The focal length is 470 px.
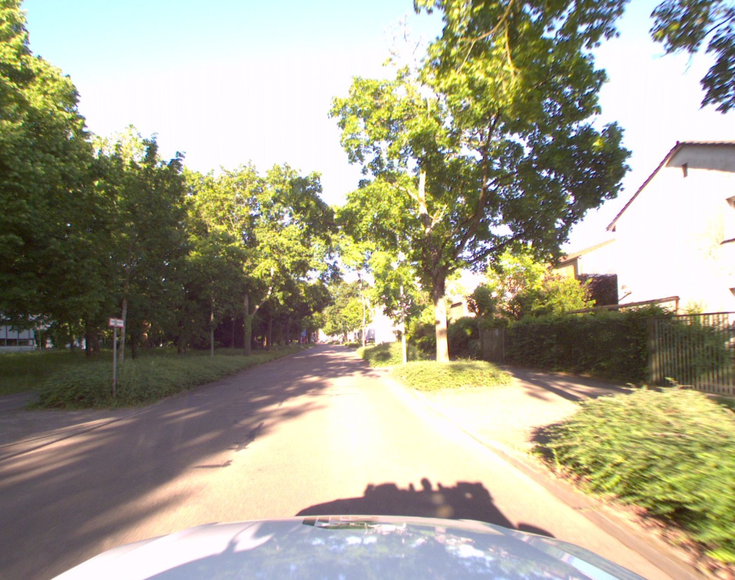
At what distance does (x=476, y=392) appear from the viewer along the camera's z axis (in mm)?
12185

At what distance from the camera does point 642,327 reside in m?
12.2

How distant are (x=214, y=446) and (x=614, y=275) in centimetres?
2503

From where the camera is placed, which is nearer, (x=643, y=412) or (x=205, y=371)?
(x=643, y=412)

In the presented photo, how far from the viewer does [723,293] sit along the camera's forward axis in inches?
661

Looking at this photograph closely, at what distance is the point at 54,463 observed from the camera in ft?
19.6

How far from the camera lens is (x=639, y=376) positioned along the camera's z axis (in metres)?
12.3

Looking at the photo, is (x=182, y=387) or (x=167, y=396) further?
(x=182, y=387)

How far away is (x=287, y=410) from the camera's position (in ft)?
33.5

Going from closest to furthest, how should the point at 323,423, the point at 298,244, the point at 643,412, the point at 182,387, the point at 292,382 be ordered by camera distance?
the point at 643,412 → the point at 323,423 → the point at 182,387 → the point at 292,382 → the point at 298,244

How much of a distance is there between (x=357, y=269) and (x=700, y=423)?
38932 mm

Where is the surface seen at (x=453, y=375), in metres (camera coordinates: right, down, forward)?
(2.41, 2.40, 13.24)

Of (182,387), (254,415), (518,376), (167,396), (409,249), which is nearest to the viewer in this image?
(254,415)

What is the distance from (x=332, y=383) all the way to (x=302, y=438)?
29.5ft

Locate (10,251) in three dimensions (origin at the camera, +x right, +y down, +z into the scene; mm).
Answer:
(-11239, -1216, 14073)

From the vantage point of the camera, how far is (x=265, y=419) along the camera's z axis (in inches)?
356

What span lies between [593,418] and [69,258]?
53.0ft

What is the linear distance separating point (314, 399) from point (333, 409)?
75.1 inches

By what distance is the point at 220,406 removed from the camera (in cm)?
1111

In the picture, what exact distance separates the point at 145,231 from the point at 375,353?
51.7ft

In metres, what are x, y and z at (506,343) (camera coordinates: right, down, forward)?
(6.26, 2.48, 21.70)

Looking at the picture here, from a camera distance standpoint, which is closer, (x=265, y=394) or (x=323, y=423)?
(x=323, y=423)

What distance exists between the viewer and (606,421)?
15.2 feet
